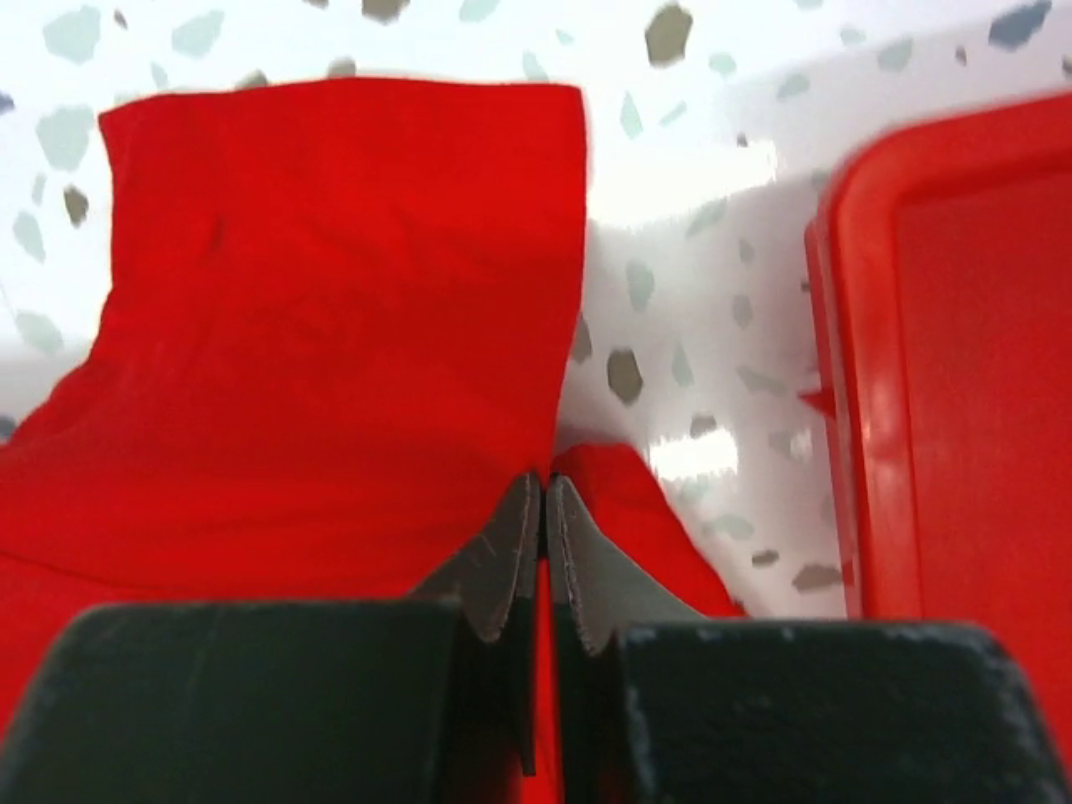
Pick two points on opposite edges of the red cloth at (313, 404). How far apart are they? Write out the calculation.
Physical size ≈ 19.0 cm
Edge pixels: (46, 404), (555, 404)
Size in pixels = 555 − 46 = 509 px
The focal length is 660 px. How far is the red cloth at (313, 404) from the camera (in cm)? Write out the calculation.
Distance from the camera = focal length × physical size ÷ size in pixels = 660 × 19.0 ÷ 509 = 24.6 cm
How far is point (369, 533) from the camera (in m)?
0.237
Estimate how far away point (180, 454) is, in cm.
23.4
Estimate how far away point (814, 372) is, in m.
0.234
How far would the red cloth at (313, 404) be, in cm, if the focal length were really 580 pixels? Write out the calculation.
Distance from the camera = focal length × physical size ÷ size in pixels = 580 × 19.0 ÷ 509 = 21.7 cm
